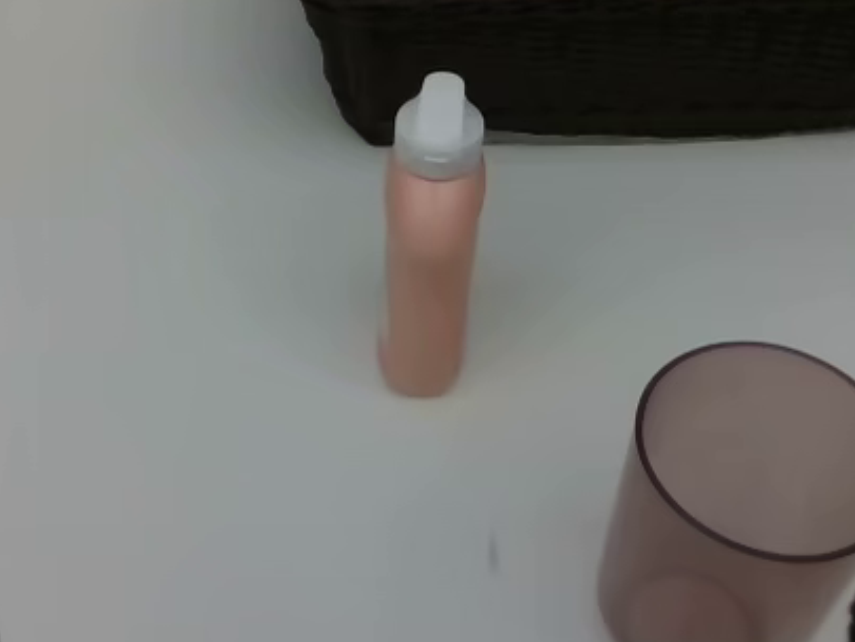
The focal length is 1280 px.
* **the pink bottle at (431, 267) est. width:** 3.0 centimeters
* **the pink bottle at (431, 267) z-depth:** 41.9 centimeters
